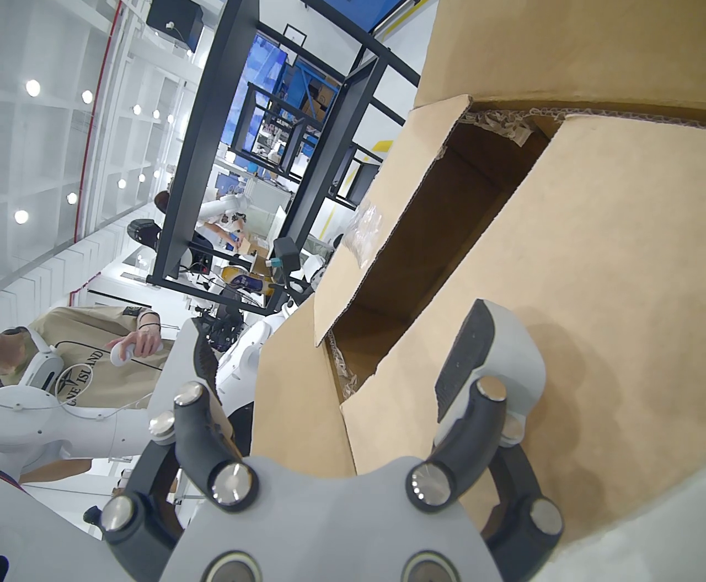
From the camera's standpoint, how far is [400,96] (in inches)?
82.22

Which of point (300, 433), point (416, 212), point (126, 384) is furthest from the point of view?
point (126, 384)

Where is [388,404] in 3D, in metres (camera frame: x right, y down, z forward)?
(0.027, 0.071, 0.167)

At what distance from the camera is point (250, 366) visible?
1.649ft

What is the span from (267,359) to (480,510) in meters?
0.279

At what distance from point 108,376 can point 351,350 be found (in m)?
0.799

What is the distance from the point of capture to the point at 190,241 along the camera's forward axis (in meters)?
0.959

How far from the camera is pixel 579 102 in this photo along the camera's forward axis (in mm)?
111

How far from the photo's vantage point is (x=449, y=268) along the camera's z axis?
0.342 m

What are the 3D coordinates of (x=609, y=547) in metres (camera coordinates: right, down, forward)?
(0.076, 0.072, 0.065)

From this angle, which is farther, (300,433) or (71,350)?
(71,350)

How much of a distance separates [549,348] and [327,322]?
0.191m

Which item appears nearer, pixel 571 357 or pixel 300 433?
pixel 571 357

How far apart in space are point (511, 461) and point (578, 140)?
0.440 ft

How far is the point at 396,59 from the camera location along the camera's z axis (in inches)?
24.41

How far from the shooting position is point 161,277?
741 mm

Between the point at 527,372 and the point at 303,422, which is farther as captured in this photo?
the point at 303,422

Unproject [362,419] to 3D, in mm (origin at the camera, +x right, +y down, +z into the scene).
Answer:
(12, 88, 184)

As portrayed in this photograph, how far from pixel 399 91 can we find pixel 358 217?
249.1 cm

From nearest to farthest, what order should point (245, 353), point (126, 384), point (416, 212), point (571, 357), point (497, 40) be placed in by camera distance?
point (571, 357)
point (497, 40)
point (416, 212)
point (245, 353)
point (126, 384)

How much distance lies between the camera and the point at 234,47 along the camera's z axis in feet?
2.039

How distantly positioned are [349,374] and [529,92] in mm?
239

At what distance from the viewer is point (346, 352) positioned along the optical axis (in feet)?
0.884
